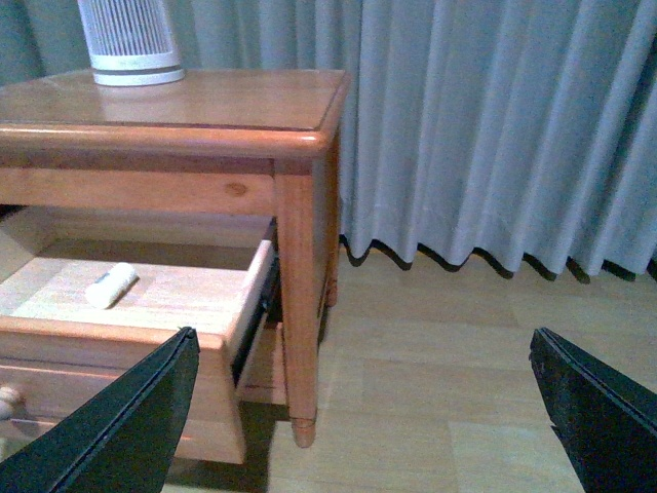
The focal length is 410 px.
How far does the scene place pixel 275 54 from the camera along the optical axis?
85.5 centimetres

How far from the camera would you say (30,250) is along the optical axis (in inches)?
20.05

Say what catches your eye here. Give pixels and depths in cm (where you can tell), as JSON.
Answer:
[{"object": "bottle", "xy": [110, 283], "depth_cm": 44.1}, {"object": "drawer", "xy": [222, 319]}]

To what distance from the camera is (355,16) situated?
821 millimetres

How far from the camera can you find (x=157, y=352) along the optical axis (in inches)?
3.49

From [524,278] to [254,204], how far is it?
0.889 meters

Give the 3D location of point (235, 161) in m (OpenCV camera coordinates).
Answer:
(-0.089, -0.085, 0.389)

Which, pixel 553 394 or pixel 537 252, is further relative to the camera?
pixel 537 252

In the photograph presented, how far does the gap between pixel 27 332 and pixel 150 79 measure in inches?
16.94

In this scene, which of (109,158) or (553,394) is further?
(109,158)

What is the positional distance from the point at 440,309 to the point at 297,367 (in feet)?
1.738

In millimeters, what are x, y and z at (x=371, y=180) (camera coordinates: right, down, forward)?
(103, -173, 997)

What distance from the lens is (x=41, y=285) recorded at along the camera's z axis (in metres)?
0.467

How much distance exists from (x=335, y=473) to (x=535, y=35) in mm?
900

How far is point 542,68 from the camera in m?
0.840

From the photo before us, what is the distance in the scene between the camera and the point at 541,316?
0.931 metres

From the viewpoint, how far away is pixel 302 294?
45.4 cm

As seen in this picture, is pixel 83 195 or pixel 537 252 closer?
pixel 83 195
